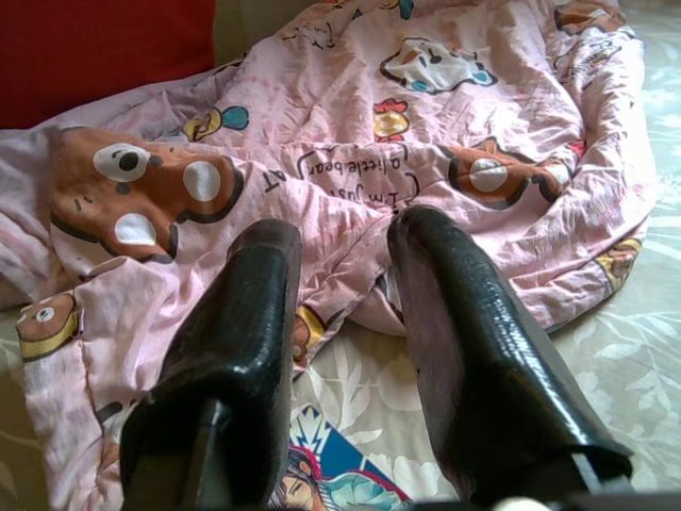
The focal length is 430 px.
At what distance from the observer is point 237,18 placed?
2.737 ft

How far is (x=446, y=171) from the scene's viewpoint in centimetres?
49.1

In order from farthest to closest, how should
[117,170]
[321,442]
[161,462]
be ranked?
[117,170] > [321,442] > [161,462]

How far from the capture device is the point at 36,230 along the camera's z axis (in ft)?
1.455

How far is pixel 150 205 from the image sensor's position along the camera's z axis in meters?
0.455

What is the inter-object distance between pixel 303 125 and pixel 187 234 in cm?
26.2

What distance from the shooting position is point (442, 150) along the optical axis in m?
0.499

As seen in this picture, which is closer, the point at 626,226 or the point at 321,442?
the point at 321,442

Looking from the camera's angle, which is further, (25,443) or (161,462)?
(25,443)

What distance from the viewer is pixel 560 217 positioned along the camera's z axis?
45.8 cm

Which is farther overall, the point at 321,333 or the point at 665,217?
the point at 665,217

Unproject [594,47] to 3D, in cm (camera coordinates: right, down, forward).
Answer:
(42.9, -33.9, 70.4)

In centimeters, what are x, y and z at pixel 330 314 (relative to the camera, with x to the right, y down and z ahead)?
(-0.5, 5.8, 39.8)

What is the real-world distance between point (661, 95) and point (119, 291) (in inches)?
34.15

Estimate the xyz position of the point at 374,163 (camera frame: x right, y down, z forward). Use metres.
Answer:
(0.045, -0.104, 0.507)

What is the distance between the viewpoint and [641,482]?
1.084ft

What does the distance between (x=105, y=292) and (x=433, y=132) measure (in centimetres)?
46.9

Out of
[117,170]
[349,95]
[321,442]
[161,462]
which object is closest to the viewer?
[161,462]

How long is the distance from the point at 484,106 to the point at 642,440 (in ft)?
1.619

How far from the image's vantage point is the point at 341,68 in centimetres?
73.2

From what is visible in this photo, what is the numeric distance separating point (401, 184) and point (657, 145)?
41.8 cm

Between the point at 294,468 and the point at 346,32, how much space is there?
75.5cm

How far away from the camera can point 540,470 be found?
0.213 ft
